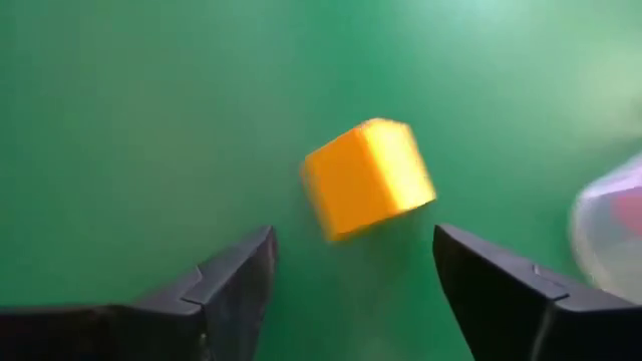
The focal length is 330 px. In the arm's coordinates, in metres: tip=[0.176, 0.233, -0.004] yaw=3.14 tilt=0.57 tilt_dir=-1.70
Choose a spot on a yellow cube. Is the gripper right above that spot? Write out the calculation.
Yellow cube: pixel (346, 184)
Going straight down, the gripper lands at: (353, 239)
Error right in the picture ~ -0.005 m
Error up in the picture ~ 0.018 m
Picture right, in the arm's axes = (cos(yaw), sin(yaw)) = (cos(3.14), sin(3.14)) = (-1.000, 0.002)
Picture up, in the arm's axes = (-sin(yaw), cos(yaw)) = (-0.002, -1.000)
Move = error right * picture right + error up * picture up = -0.005 * (-1.000, 0.002) + 0.018 * (-0.002, -1.000) = (0.005, -0.018) m
New position = tip + move = (0.176, 0.233) + (0.005, -0.018) = (0.181, 0.215) m
Distance to move = sqrt(0.005**2 + (-0.018)**2) = 0.019 m
Lined up (within 0.02 m)? 0.019 < 0.02, so yes
